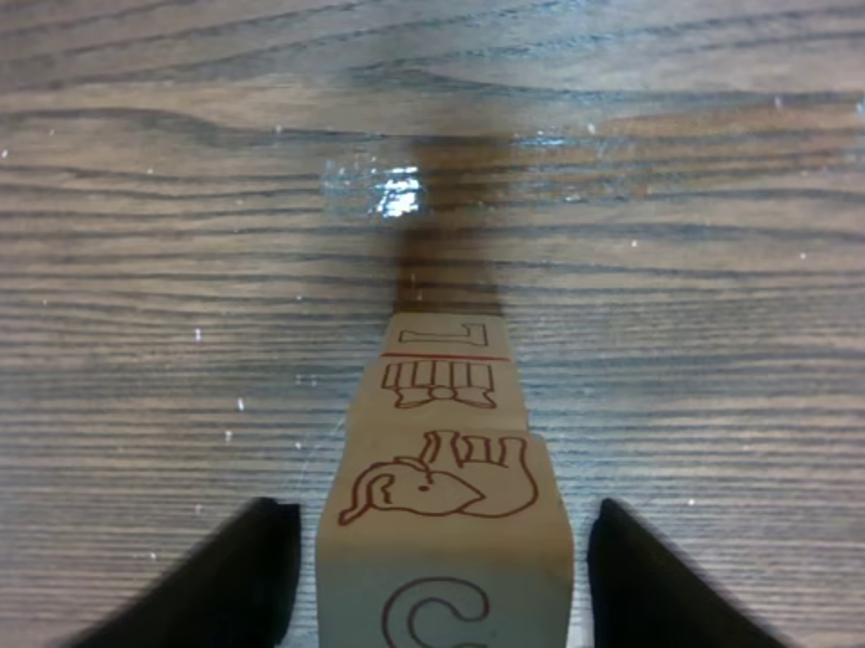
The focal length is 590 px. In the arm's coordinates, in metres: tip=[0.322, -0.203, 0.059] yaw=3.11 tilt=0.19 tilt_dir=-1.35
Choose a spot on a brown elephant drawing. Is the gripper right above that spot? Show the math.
Brown elephant drawing: at (467, 477)
Going straight down, the gripper lands at: (417, 532)
Offset right in the picture ≈ 0.008 m
Offset up in the picture ≈ 0.015 m
Picture right, in the arm's axes = (cos(yaw), sin(yaw)) = (cos(3.11), sin(3.11)) = (-1.000, 0.032)
Picture up, in the arm's axes = (-sin(yaw), cos(yaw)) = (-0.032, -1.000)
Move = offset right × picture right + offset up × picture up = 0.008 × (-1.000, 0.032) + 0.015 × (-0.032, -1.000) = (-0.008, -0.015) m
New position = tip + move = (0.322, -0.203) + (-0.008, -0.015) = (0.314, -0.218) m
Distance to move = √((-0.008)² + (-0.015)²) = 0.017 m
Lined up (within 0.02 m)? 0.017 < 0.02, so yes
